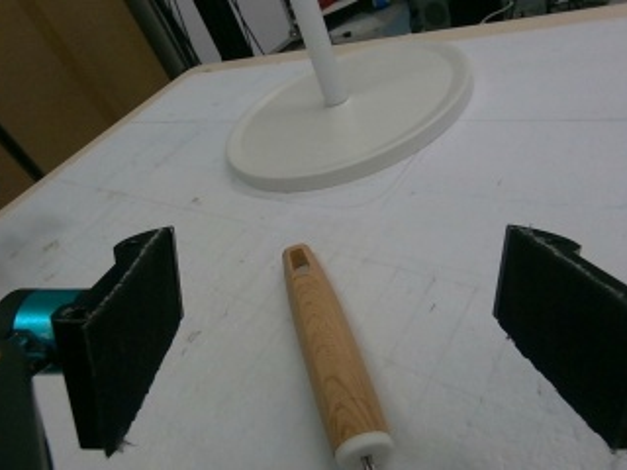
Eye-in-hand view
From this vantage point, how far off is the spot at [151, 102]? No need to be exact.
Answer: 63 cm.
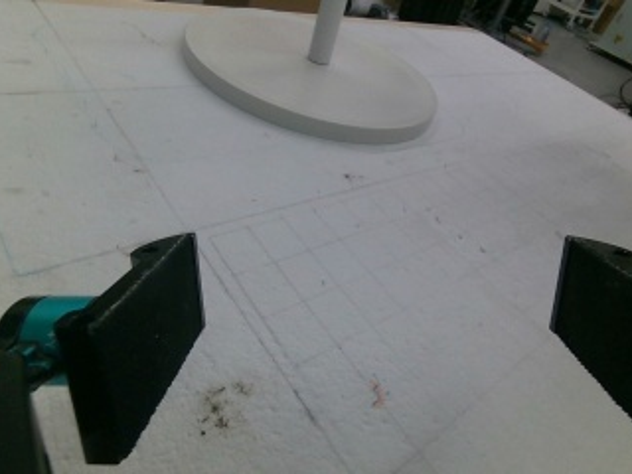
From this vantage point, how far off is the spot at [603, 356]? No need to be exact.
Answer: 8 cm.
